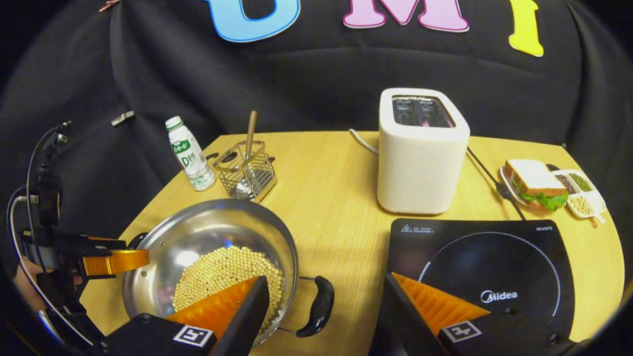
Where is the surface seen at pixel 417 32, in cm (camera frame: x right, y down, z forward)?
(27.1, -45.3, 46.1)

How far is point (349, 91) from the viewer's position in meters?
0.633

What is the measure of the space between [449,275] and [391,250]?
8.1 cm

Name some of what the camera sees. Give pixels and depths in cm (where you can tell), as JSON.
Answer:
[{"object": "induction cooktop", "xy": [485, 267], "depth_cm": 19.2}, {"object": "sandwich", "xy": [535, 183]}, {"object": "white toaster", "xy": [422, 149], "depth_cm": 26.3}]

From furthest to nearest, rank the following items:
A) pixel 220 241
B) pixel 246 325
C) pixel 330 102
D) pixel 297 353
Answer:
pixel 330 102
pixel 220 241
pixel 297 353
pixel 246 325

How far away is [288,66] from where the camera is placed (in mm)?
606

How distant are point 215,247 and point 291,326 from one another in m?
0.171

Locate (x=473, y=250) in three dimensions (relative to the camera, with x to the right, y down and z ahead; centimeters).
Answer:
(18.9, 9.9, 21.9)

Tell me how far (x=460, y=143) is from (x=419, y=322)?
9.65 inches

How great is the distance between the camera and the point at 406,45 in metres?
0.498

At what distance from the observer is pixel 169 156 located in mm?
752

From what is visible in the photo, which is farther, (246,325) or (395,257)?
(395,257)

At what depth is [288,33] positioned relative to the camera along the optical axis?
0.530 m

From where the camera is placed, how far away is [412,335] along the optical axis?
7.6 centimetres

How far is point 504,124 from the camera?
563 mm

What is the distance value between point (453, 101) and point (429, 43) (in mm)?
213

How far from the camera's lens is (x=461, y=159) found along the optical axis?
25.9 cm

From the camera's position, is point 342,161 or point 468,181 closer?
point 468,181
